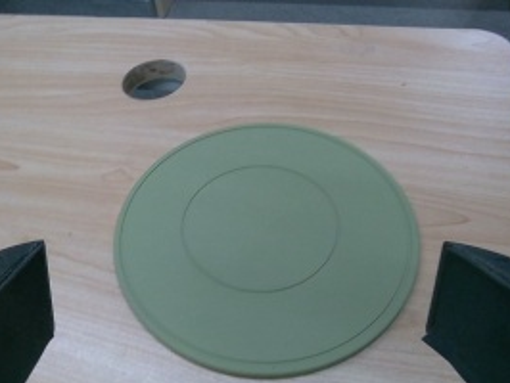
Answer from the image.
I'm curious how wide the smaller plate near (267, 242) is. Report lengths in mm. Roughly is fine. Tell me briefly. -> I'd put it at 156 mm.
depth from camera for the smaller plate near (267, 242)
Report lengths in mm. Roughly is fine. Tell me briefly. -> I'd estimate 218 mm.
